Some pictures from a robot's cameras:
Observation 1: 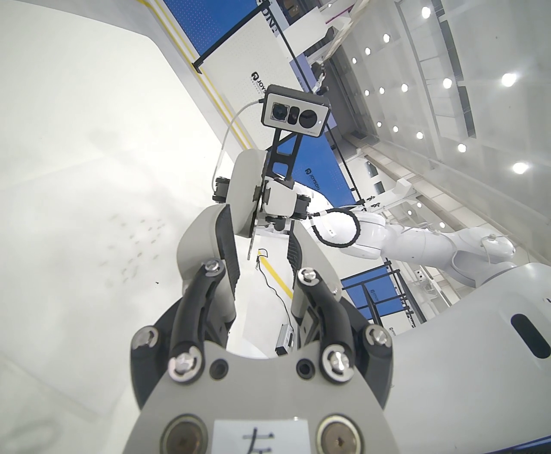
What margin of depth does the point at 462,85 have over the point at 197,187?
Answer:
2.66 m
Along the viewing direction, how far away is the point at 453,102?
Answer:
3.44 m
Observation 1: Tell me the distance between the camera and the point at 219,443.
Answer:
0.05 m
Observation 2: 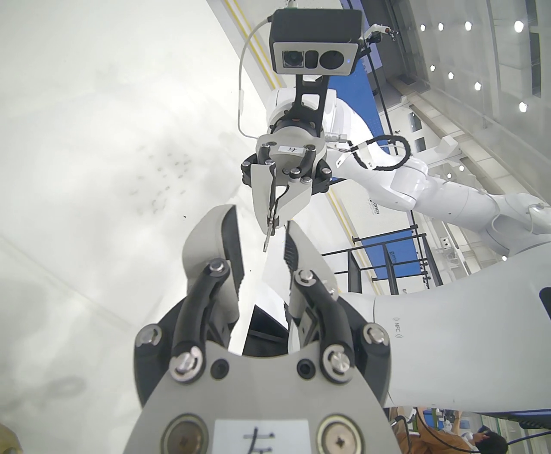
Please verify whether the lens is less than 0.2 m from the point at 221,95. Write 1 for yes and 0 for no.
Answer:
0
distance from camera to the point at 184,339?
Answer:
0.06 m
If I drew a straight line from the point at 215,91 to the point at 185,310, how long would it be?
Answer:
0.45 m
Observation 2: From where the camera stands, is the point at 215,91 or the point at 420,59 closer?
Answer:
the point at 215,91
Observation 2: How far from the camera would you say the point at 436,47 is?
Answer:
4.20 m
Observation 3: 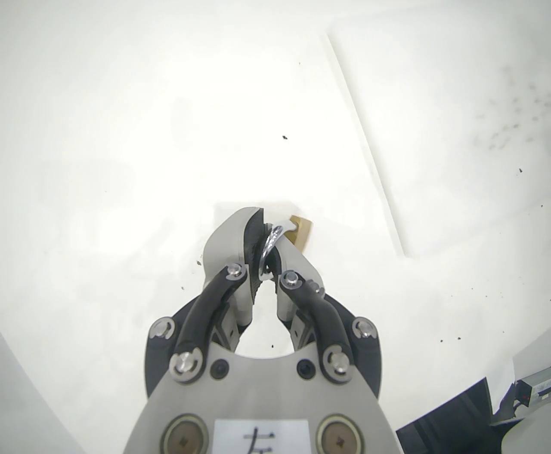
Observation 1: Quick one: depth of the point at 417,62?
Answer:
3.66 m
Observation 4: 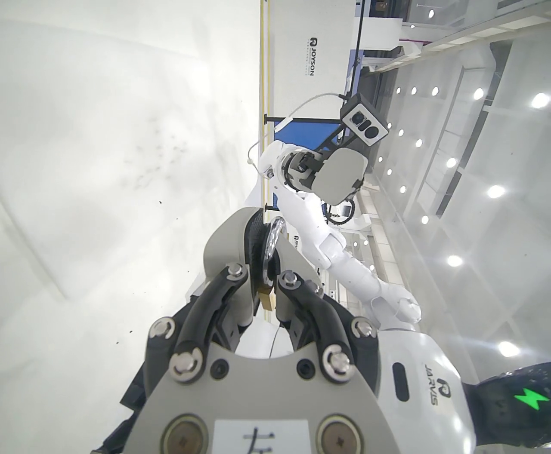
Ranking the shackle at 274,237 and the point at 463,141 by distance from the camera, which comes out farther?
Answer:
the point at 463,141
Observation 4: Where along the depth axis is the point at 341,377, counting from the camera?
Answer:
0.06 m
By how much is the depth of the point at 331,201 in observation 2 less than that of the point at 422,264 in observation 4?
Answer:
0.65 m
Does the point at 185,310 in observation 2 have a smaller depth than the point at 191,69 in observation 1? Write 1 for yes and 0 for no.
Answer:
1
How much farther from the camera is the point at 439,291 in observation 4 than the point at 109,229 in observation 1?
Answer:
3.60 m
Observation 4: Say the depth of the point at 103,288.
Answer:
0.21 m
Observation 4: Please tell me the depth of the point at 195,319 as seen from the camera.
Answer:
0.07 m
